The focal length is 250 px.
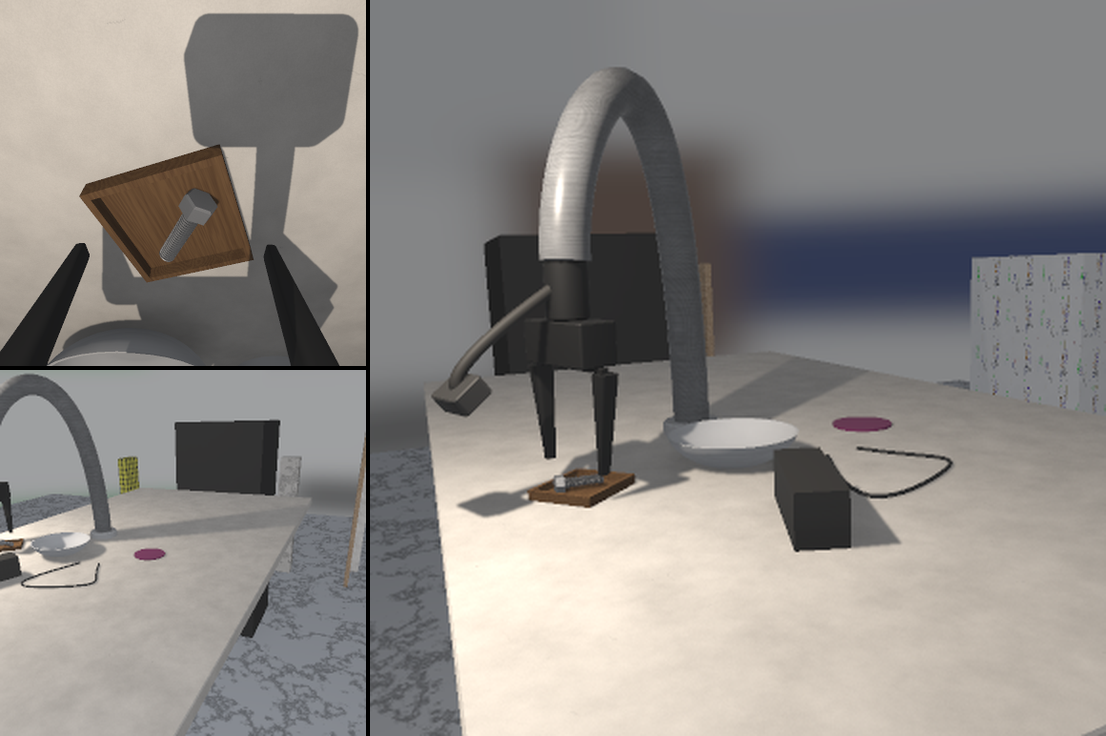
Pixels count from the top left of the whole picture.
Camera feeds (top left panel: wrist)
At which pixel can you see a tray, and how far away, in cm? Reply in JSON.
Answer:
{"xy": [159, 213], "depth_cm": 16.7}

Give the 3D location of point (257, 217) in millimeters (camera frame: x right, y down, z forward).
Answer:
(52, 24, 172)

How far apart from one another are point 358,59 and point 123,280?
22.0 centimetres

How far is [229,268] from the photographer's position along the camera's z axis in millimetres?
207

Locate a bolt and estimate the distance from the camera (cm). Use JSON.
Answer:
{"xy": [193, 211], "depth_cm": 14.0}

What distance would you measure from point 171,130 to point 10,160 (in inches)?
3.69

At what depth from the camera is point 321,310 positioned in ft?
0.811

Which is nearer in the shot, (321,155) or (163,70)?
(163,70)

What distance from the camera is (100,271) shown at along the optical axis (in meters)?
0.211

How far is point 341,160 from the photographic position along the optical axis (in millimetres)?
144

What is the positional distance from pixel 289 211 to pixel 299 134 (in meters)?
0.058

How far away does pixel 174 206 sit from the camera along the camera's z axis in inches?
6.42

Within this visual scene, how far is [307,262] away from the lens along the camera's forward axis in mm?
202

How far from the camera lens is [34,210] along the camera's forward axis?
0.171 metres

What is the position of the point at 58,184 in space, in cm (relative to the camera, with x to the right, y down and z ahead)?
(-7.6, 0.1, 15.8)

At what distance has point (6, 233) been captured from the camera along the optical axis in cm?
18.5

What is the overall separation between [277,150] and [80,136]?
10.9cm
